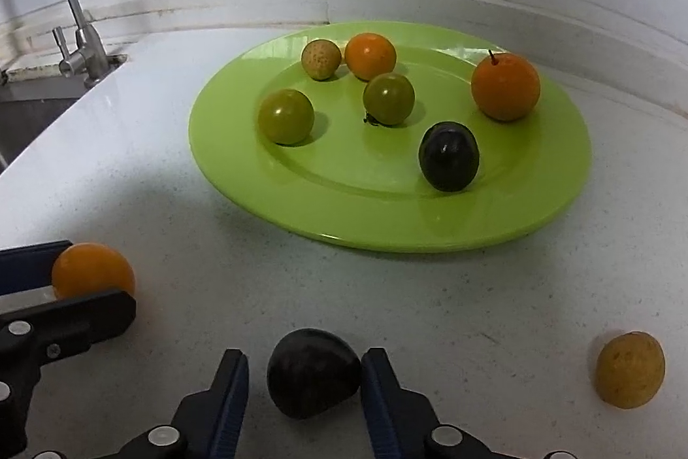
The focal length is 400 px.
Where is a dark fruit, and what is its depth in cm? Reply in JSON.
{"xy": [314, 369], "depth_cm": 11.1}
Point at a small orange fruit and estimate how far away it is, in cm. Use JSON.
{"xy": [506, 84], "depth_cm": 17.9}
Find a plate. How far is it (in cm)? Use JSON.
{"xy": [354, 187], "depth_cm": 17.6}
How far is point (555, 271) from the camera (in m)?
0.145
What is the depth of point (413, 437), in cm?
7.9
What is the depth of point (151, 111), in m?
0.255
